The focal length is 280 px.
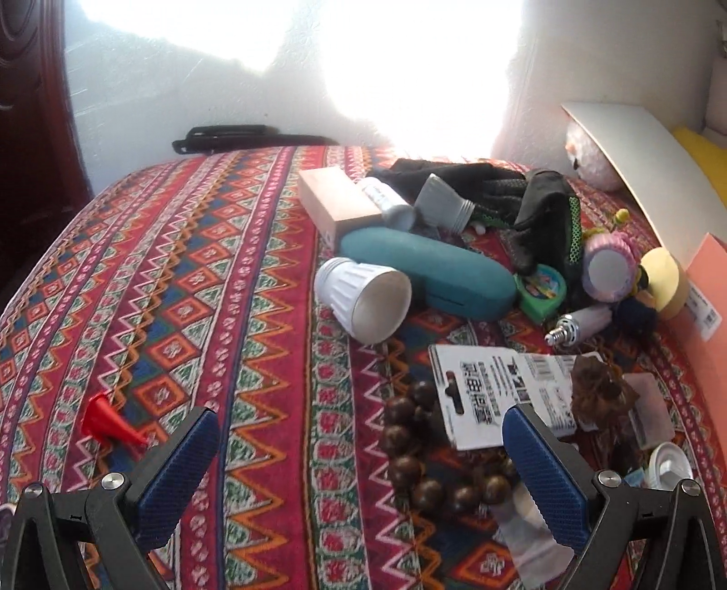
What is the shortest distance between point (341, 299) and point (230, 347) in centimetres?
9.6

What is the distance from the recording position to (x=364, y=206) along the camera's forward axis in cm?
30.7

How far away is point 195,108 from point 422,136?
53.7 centimetres

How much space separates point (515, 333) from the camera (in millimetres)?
238

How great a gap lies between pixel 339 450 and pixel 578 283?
10.35 inches

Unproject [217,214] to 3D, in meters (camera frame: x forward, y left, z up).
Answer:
(0.349, 0.191, 0.112)

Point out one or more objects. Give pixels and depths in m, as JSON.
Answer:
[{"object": "teal case", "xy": [427, 272], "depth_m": 0.244}, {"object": "white cup", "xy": [364, 300], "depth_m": 0.204}]

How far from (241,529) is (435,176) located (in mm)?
357

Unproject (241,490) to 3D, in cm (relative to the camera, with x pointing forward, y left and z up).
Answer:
(14.3, 7.3, -11.5)

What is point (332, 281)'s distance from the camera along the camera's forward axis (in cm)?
22.4

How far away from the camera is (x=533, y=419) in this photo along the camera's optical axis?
0.08m

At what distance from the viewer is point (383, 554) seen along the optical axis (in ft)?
0.40

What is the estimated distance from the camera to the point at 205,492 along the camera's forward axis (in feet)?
0.45

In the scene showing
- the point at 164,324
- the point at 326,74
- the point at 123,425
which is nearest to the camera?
the point at 123,425

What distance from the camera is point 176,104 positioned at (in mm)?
477

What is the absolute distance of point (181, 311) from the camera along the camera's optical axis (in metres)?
0.23

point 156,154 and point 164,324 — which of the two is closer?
point 164,324

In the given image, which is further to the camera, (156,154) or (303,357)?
(156,154)
